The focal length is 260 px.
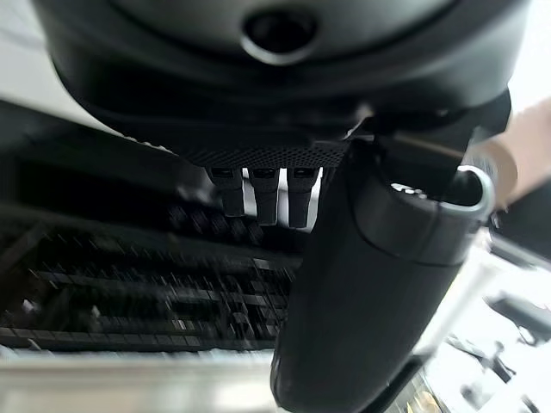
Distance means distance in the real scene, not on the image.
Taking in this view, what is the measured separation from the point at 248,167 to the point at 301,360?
0.072 m

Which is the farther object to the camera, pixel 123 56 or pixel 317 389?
pixel 317 389

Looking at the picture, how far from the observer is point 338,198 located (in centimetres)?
6.7

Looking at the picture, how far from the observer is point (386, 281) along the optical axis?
0.213ft

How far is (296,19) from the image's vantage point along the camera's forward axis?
42 mm

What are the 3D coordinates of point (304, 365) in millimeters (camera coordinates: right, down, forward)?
(6, 50, 88)

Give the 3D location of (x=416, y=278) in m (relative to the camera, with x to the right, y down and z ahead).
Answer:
(0.031, 0.015, 0.063)

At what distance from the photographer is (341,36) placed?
0.141 ft

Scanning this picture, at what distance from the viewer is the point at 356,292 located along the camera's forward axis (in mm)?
69

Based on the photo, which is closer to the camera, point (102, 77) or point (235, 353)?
point (102, 77)

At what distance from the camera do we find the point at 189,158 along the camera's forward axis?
0.307 feet

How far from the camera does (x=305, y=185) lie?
0.491 feet

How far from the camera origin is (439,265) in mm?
61

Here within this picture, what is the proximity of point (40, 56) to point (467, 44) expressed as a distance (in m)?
0.288

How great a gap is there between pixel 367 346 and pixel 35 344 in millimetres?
436

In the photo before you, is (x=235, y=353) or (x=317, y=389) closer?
(x=317, y=389)

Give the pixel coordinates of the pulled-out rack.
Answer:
(129, 292)

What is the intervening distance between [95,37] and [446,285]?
0.088m
